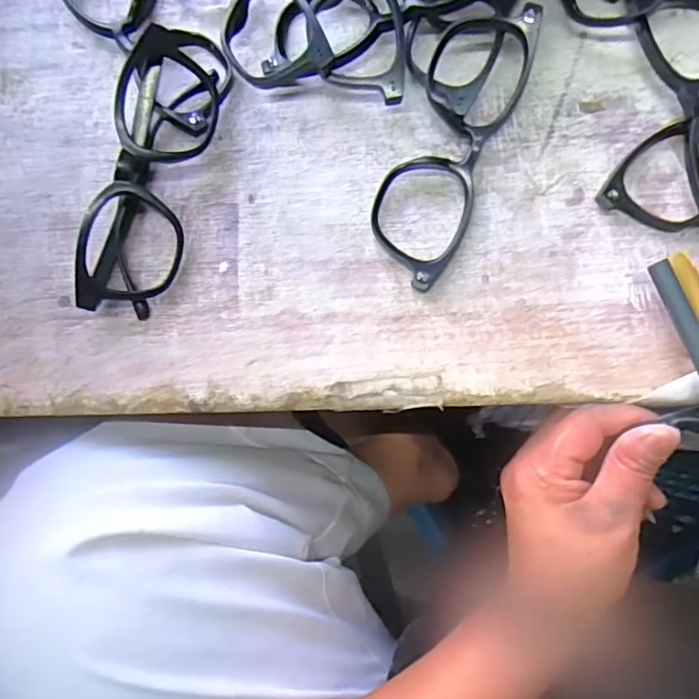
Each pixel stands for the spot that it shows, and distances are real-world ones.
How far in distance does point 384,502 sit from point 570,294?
0.239 metres

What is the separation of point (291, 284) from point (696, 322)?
0.188m

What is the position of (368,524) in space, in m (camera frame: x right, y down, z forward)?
(0.014, 0.127, 0.416)

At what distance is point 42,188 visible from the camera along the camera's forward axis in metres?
0.308

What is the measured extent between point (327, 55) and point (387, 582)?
1.529ft

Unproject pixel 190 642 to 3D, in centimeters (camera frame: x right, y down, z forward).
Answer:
(-7.2, 13.3, 26.1)

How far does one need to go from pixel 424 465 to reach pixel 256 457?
0.714 feet

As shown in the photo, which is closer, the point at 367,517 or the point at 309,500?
the point at 309,500

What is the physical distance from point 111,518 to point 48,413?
0.077 m

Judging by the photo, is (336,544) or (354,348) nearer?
(354,348)

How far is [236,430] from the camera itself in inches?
15.48

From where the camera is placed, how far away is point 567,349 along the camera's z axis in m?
0.277

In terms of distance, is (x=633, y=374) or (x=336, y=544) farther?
(x=336, y=544)

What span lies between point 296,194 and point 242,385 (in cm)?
10.3

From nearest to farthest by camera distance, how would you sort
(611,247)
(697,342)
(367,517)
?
(697,342) < (611,247) < (367,517)

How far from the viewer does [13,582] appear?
23.3 cm

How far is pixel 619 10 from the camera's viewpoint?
11.64 inches

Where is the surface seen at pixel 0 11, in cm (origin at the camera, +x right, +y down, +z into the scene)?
(-19.8, -19.2, 32.5)

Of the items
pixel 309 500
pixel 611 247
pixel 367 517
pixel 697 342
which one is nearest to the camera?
pixel 697 342

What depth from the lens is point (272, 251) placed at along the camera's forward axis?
295mm

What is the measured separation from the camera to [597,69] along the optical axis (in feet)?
0.963

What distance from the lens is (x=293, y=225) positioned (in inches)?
11.67

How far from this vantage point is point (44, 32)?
12.65 inches
